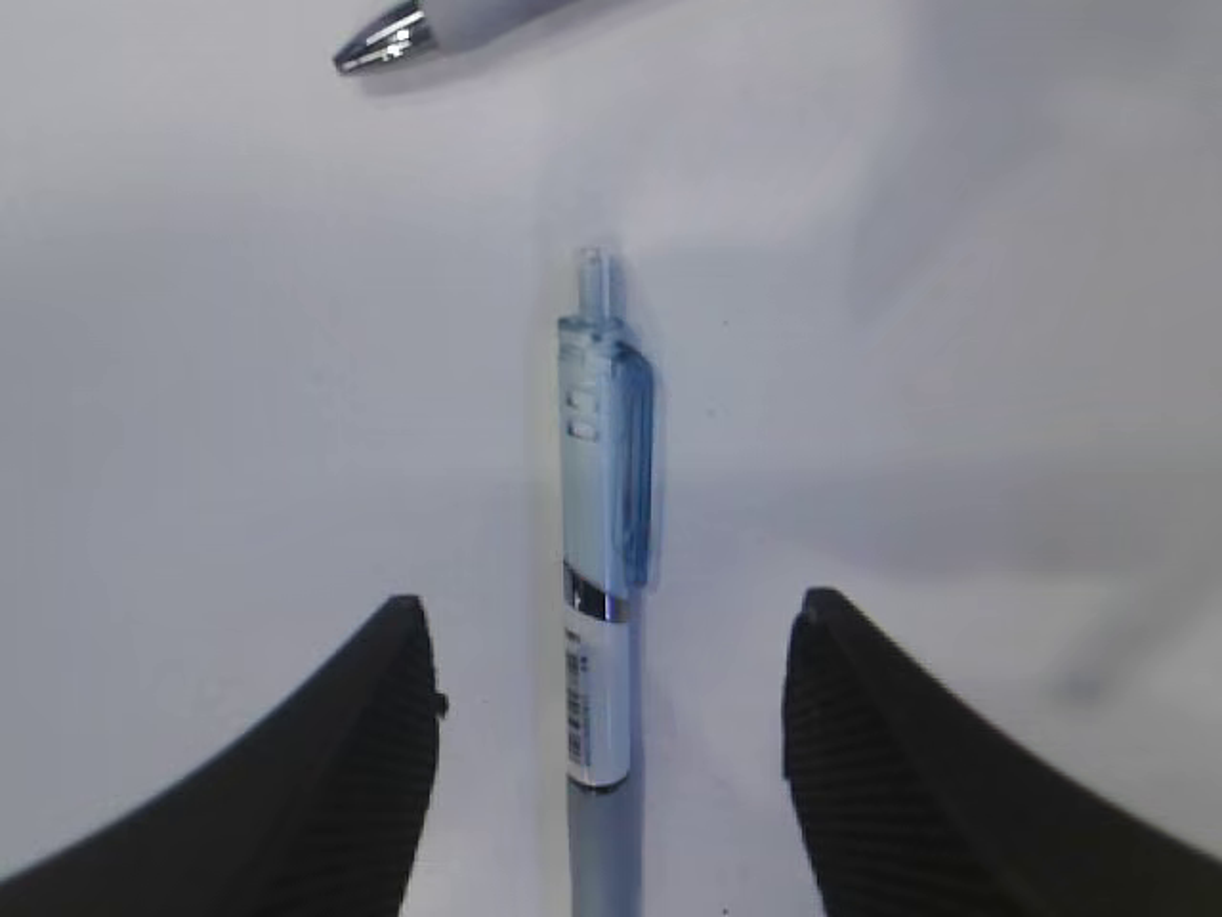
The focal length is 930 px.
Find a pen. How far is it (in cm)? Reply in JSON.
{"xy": [604, 371], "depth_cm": 15.1}
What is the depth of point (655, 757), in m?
0.177
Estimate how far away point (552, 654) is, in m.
0.172
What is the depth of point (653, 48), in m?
0.148
